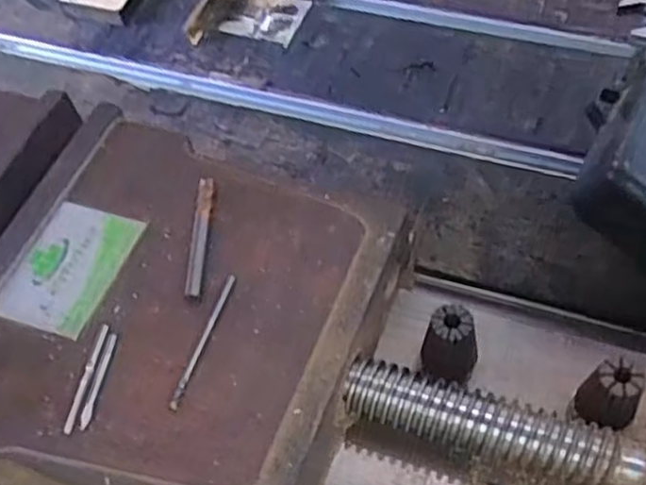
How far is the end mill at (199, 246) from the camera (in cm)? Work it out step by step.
Edges: (208, 177), (191, 300)
Real span ≈ 4.3 cm
Apparent span = √((208 − 191)² + (300 − 177)²) = 124 px
Focal length ≈ 700 px
Depth = focal length × real span ÷ apparent span = 700 × 4.3 ÷ 124 = 24.3 cm
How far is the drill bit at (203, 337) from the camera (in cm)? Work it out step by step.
Edges: (234, 275), (171, 410)
Real span ≈ 4.8 cm
Apparent span = √((234 − 171)² + (410 − 275)²) = 149 px
Depth = focal length × real span ÷ apparent span = 700 × 4.8 ÷ 149 = 22.6 cm
